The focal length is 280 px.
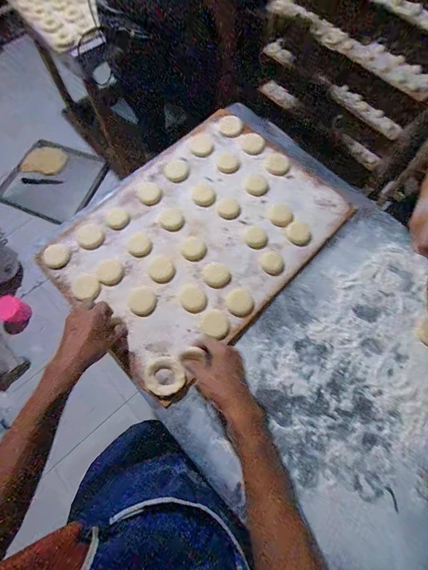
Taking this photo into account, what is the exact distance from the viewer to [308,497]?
0.451 m

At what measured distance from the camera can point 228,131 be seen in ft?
2.241

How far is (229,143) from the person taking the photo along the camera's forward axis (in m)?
0.675

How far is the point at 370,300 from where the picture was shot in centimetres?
55.6

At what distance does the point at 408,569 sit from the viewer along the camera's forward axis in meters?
0.416

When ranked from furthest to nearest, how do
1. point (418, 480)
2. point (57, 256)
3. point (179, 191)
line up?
point (179, 191) > point (57, 256) > point (418, 480)

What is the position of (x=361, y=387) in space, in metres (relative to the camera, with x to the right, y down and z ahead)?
(0.261, 0.182, 0.499)

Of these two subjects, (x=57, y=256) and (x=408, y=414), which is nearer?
(x=408, y=414)

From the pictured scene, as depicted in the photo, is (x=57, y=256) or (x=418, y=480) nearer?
(x=418, y=480)

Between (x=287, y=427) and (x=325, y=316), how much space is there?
21.3 centimetres

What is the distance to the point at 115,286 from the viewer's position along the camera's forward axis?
0.561 m

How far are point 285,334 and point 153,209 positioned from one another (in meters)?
0.383

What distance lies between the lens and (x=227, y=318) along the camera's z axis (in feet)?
1.759

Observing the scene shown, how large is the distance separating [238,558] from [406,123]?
65.99 inches

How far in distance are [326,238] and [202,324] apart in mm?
316

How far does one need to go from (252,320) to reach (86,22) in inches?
26.39

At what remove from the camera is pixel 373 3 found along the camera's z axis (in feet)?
3.952

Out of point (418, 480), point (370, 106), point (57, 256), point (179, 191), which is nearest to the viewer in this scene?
point (418, 480)

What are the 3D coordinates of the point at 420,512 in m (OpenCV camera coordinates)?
(0.323, 0.355, 0.440)

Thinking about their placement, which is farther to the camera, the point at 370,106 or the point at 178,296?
the point at 370,106

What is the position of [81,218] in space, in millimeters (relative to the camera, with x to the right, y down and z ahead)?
(-289, -144, 615)

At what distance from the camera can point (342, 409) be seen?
488 mm

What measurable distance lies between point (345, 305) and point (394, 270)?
13.3cm
